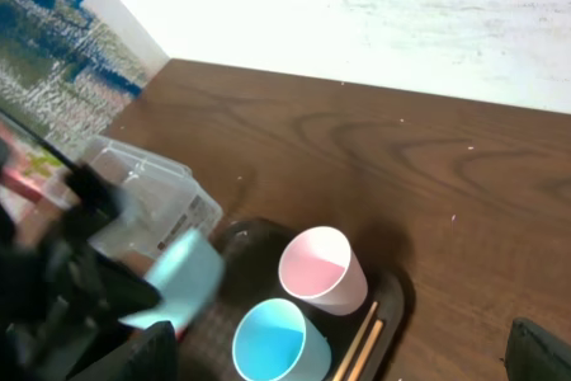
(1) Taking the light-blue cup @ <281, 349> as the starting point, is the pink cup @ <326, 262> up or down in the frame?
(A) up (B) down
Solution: (A)
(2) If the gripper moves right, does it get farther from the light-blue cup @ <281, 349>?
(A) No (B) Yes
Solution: (B)
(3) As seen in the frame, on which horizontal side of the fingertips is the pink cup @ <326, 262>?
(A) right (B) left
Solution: (B)
